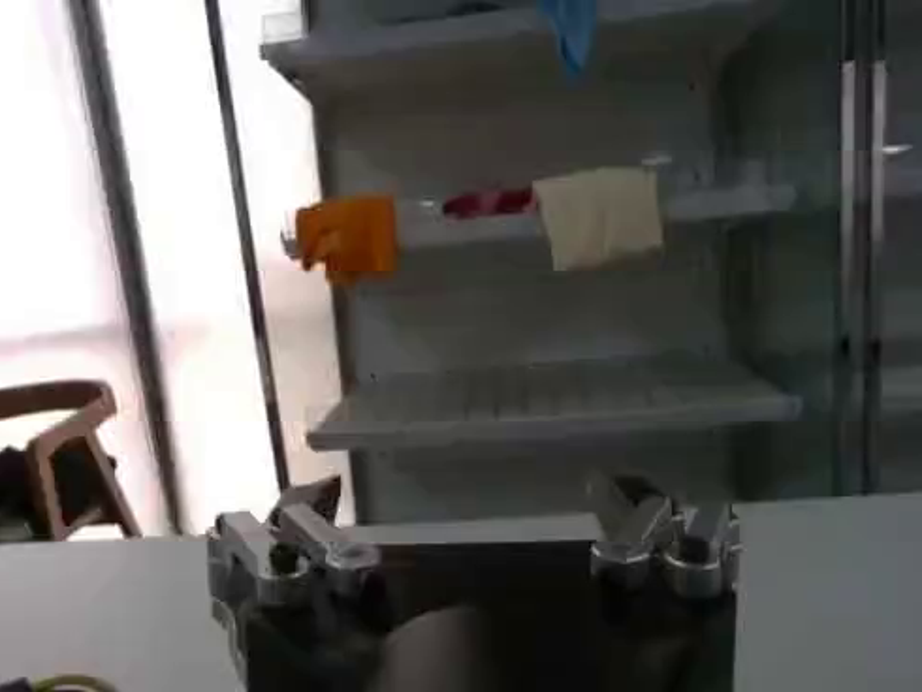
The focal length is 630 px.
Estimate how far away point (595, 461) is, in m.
1.51
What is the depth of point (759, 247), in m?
1.30
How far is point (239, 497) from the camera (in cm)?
193.9
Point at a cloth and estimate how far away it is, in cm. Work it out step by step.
Position in the image: (599, 205)
Opposite edges: (546, 227), (656, 205)
Size in pixels = √((656 − 546)² + (227 − 205)²) = 112 px
Physical size ≈ 19.1 cm
Depth = focal length × physical size / size in pixels = 630 × 19.1 / 112 = 107.4 cm
